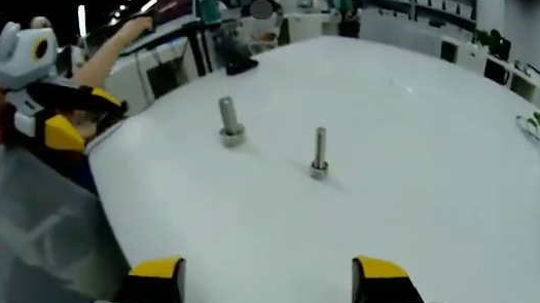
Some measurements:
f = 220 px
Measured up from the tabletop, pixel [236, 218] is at 0.0 inches.
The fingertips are 1.9 inches off the tabletop.
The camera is 6.9 inches above the tabletop.
